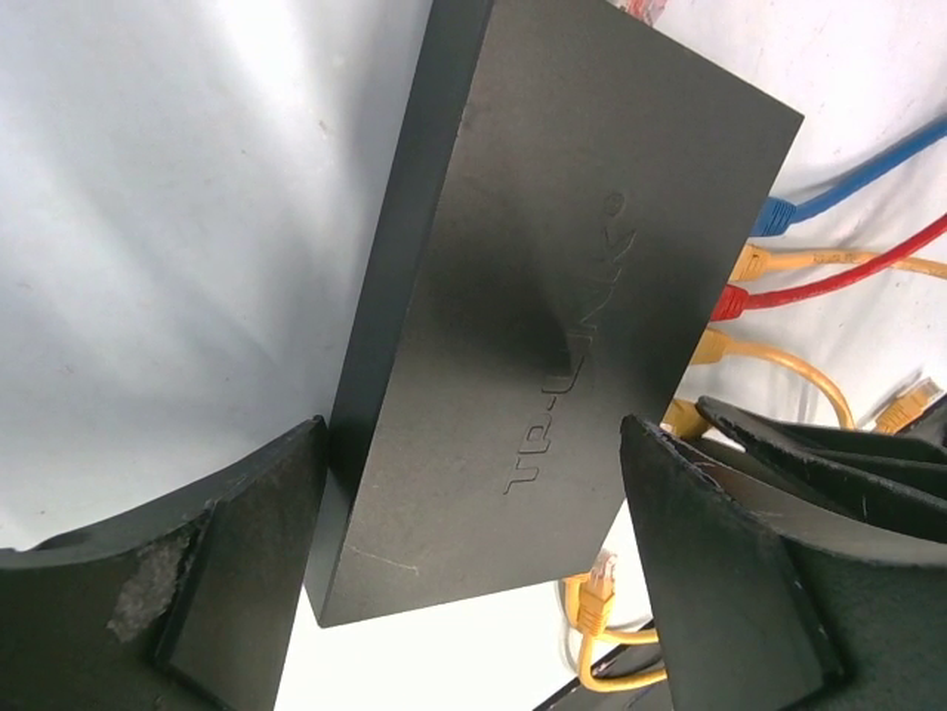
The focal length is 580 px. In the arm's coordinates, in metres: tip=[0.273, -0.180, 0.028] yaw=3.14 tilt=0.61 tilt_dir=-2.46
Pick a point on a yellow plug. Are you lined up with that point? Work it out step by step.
Yellow plug: at (909, 406)
Spot straight below the gripper: (471, 428)
Offset right in the image ≈ 0.296 m
Offset up in the image ≈ -0.102 m, ignoring height (the point only appears above the landing spot because of the viewpoint)
Image right, in the arm's axes = (cos(yaw), sin(yaw)) = (cos(3.14), sin(3.14)) = (-1.000, 0.002)
Image up, in the arm's axes = (-sin(yaw), cos(yaw)) = (-0.002, -1.000)
Move = offset right × image right + offset up × image up = 0.296 × (-1.000, 0.002) + (-0.102) × (-0.002, -1.000) = (-0.296, 0.103) m
Goal = tip + move = (0.273, -0.180) + (-0.296, 0.103) = (-0.023, -0.077) m
Distance to move = √((-0.296)² + 0.103²) = 0.313 m
Lined up (within 0.02 m)? 0.313 ≥ 0.02, so no
